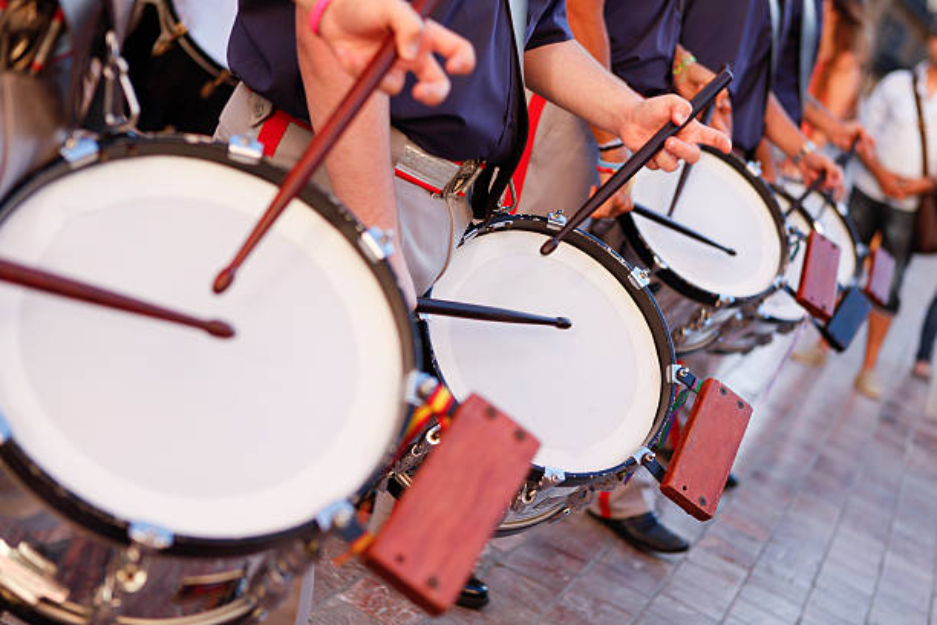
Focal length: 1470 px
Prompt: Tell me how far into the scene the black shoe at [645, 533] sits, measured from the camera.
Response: 273.9 cm

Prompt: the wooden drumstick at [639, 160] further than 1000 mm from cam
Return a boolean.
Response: true

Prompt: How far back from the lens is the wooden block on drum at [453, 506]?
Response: 141.6 cm

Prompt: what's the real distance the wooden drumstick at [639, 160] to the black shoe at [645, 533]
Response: 102.5 cm

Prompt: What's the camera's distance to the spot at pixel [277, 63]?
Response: 174.1 cm

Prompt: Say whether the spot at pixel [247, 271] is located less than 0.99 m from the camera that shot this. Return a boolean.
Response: false

